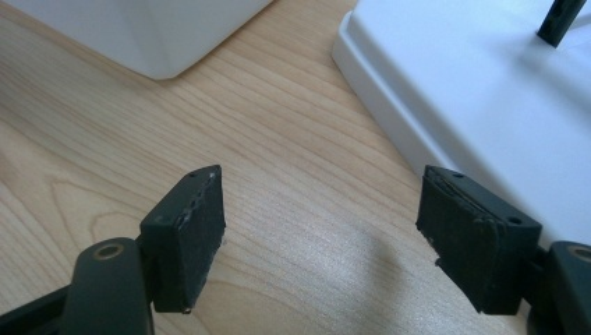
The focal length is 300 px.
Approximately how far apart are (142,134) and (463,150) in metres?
0.141

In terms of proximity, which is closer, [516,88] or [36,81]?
[516,88]

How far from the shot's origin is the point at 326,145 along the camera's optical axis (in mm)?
145

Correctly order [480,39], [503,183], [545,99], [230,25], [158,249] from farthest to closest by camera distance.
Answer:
[230,25] → [480,39] → [545,99] → [503,183] → [158,249]

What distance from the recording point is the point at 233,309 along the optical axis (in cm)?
10.7

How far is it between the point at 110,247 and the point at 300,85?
0.415ft

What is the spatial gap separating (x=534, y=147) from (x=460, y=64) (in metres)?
0.048

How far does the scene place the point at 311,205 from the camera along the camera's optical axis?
0.129m

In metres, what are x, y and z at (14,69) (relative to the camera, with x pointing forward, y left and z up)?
(0.164, 0.152, 0.054)

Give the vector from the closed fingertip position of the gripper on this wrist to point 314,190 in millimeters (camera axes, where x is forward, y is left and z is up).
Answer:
(21, 0, -2)

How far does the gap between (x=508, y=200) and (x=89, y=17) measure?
0.625 ft

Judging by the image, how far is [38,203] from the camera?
0.125 metres

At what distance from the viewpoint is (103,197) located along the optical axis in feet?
0.418

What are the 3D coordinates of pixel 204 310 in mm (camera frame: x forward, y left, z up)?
(107, 32, -50)

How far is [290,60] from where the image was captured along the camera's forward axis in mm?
176

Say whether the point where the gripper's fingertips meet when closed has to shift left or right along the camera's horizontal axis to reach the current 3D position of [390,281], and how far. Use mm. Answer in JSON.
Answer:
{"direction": "right", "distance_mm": 28}

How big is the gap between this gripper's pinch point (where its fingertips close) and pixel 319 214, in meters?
0.018

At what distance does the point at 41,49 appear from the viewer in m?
0.173

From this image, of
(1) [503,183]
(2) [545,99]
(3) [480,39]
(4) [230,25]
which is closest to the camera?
(1) [503,183]

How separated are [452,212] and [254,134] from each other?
0.314 feet

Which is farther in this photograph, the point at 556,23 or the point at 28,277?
the point at 556,23

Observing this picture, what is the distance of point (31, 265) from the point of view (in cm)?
11.2

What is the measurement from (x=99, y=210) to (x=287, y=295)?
0.085 metres

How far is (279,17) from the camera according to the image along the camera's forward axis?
0.197 m

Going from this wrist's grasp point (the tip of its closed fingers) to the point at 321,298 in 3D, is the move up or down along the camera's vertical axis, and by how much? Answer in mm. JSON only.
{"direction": "down", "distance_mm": 39}

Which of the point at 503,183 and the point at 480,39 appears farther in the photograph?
the point at 480,39

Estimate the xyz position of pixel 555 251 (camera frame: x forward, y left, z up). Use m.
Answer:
(0.061, -0.053, -0.017)
